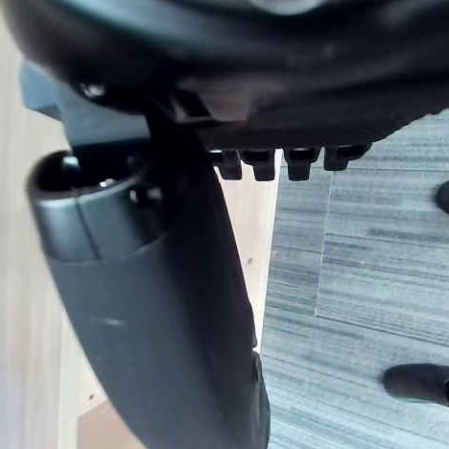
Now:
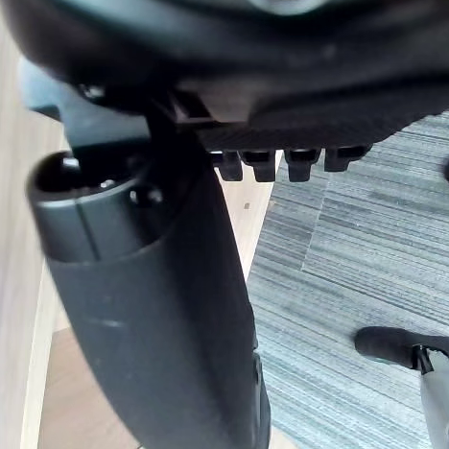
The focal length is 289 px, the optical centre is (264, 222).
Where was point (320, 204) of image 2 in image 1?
[322, 248]
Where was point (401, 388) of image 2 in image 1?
[442, 427]
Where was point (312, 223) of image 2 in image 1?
[316, 267]
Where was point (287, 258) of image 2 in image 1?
[298, 305]
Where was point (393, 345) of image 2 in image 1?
[424, 383]
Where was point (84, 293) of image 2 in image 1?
on the gripper
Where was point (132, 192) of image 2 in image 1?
on the gripper
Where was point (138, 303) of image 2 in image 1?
on the gripper
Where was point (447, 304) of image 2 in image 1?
out of view
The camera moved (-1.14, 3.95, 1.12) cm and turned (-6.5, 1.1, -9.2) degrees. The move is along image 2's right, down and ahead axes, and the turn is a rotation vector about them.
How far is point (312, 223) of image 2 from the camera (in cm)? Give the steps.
Same point in image 1: (316, 267)
Lens distortion: small
With the camera's turn undone = (316, 267) rotated by (6.5, -1.1, 9.2) degrees = (305, 241)
Parallax in y = 241 - 223 = 18 px
Pixels from centre = 241 - 222 = 19 px
Depth = (focal length · move down - pixels from centre · move ahead) / parallax = (289 · 3.95 - 19 · 1.12) / 18 = (1141.55 - 21.28) / 18 = 1120.27 / 18 = 62.2 cm
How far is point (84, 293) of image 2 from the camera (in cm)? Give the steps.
Same point in image 1: it moves with the camera, so can't triangulate
Depth ≈ 5.3 cm
